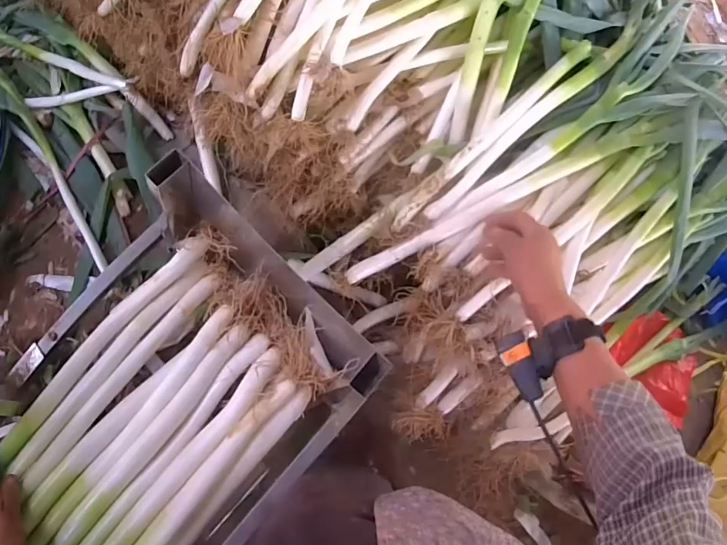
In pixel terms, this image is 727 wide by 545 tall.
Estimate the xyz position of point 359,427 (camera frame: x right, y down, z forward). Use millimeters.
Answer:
(-12, 227, 679)

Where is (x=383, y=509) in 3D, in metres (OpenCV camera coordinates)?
(0.009, 0.180, 0.331)

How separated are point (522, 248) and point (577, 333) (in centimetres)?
11.7

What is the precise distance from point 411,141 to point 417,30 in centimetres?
15.9

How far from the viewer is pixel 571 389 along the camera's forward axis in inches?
15.01

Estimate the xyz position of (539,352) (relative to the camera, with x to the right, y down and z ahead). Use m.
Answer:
(0.164, 0.075, 0.418)

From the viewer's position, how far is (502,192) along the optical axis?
2.078ft

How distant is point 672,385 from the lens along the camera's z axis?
805mm

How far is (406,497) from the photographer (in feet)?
1.15

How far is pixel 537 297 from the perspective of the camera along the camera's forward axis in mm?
433

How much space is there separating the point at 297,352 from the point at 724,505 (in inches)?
32.96

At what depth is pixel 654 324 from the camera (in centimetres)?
82.8

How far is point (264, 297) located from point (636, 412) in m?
0.38

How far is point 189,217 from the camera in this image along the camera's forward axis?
534mm

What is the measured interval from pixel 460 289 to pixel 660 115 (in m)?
0.44

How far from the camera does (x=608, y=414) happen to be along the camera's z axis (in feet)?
1.10

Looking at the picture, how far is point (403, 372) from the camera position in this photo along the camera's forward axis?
696mm
